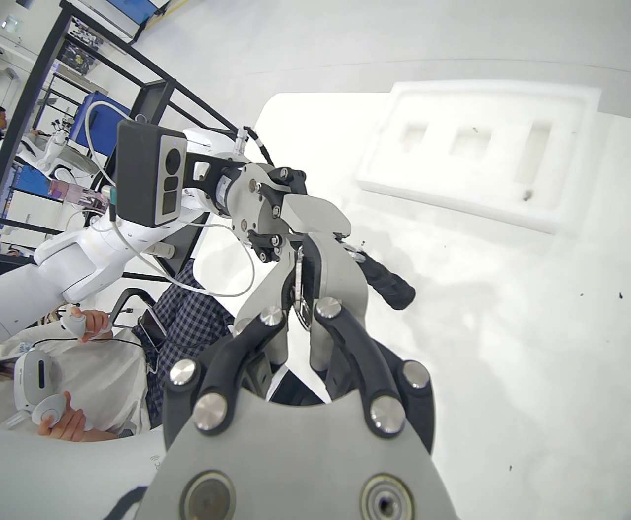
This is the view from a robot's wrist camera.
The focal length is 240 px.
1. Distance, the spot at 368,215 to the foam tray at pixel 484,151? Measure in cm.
about 20.7 centimeters
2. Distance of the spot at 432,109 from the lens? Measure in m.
about 0.389 meters
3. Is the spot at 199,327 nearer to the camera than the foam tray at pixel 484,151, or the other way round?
the foam tray at pixel 484,151
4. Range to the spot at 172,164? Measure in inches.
about 6.6 inches
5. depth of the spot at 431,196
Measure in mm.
about 363 millimeters
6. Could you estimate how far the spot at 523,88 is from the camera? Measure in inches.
about 12.2 inches
